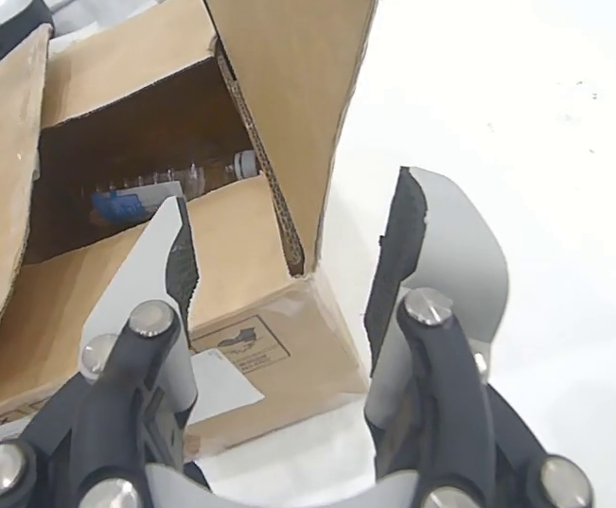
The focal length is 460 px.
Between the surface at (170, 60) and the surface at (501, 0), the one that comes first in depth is the surface at (170, 60).
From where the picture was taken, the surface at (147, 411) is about 7.5 centimeters away.
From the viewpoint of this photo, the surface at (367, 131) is 43.3 centimeters away.
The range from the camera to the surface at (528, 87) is 41.4 centimeters.
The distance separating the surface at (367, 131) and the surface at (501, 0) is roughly 23.8 centimeters.
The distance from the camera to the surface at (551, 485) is 6.8 centimeters.
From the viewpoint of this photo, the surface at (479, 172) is 38.0 centimeters away.
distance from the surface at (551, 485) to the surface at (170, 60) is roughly 30.9 centimeters
